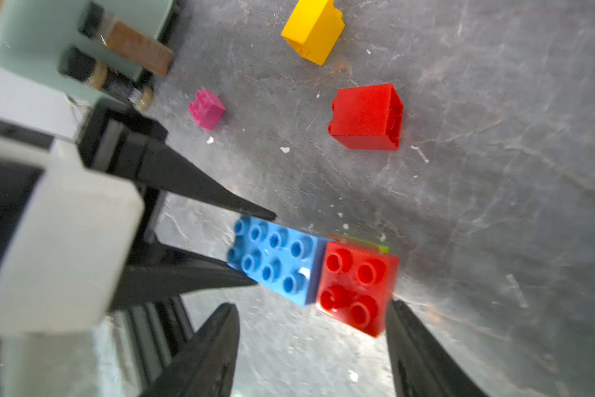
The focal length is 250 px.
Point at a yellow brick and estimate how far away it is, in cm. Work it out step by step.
Pixel: (315, 25)
Edges: (292, 12), (338, 38)
Apparent span = √((338 - 292)² + (38 - 12)²) = 53 px
Real span ≈ 4.4 cm
Depth = focal length × real span / apparent span = 250 × 4.4 / 53 = 20.8 cm
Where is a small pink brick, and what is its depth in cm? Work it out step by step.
Pixel: (206, 108)
Edges: (196, 123), (215, 95)
Apparent span = √((215 - 196)² + (123 - 95)²) = 34 px
Real span ≈ 3.7 cm
Depth = focal length × real span / apparent span = 250 × 3.7 / 34 = 27.2 cm
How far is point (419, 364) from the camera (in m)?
0.064
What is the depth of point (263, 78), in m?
0.271
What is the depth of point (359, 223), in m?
0.182
